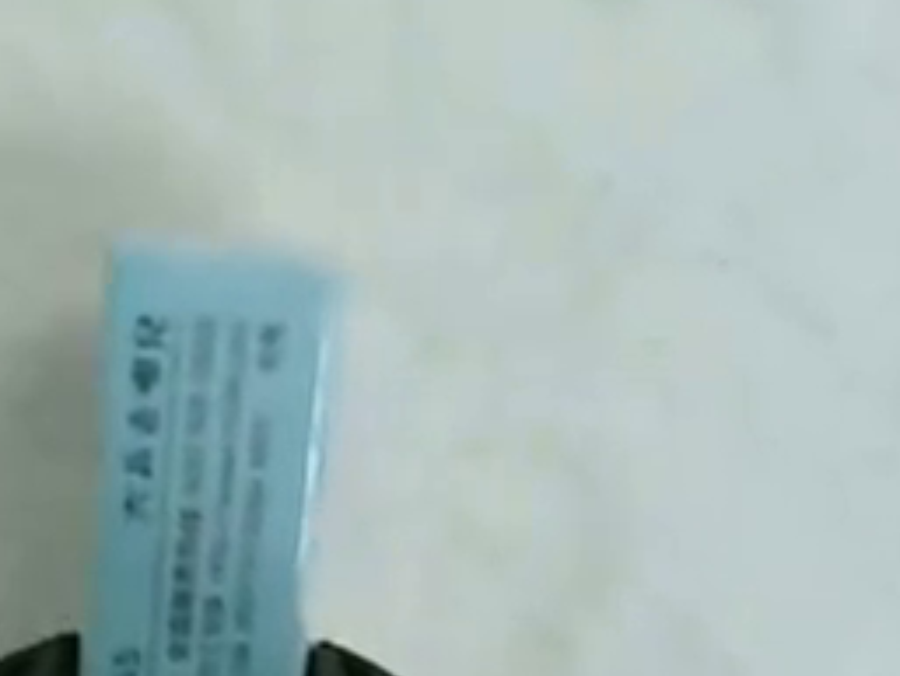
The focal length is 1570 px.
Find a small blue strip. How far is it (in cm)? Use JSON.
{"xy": [222, 457], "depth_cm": 11.9}
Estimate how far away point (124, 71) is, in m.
0.131
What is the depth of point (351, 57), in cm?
13.1
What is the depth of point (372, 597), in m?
0.137
